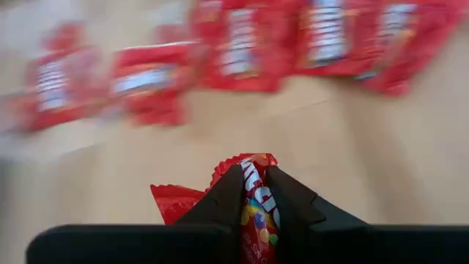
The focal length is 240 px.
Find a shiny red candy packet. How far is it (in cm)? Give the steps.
Pixel: (418, 24)
Edges: (379, 17), (434, 56)
Size in pixels = sqrt((434 - 379)**2 + (56 - 17)**2) = 67 px
True size ~ 4.2 cm
Distance from the camera = focal length * true size / size in pixels = 240 * 4.2 / 67 = 15.0 cm
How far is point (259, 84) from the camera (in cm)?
17.7
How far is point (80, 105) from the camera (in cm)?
21.5
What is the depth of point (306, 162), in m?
0.152
